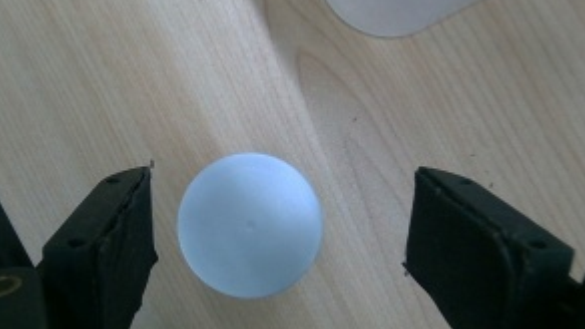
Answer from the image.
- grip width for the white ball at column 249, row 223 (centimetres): 4.0
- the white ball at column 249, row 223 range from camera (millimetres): 121
